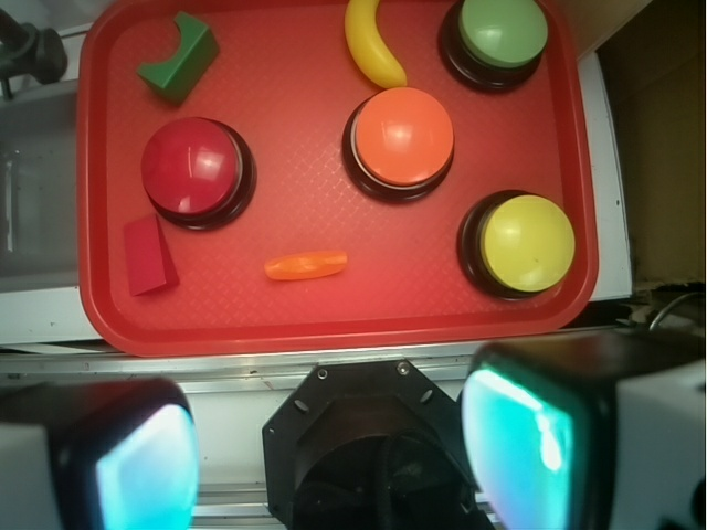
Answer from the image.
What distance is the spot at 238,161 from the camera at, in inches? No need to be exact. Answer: 10 inches
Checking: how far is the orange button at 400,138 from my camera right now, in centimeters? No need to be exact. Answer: 25 centimeters
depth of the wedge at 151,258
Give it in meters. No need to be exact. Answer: 0.27 meters
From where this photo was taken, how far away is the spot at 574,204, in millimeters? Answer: 283 millimeters
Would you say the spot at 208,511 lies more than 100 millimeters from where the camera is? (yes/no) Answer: Yes
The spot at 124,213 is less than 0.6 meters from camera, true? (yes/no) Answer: Yes
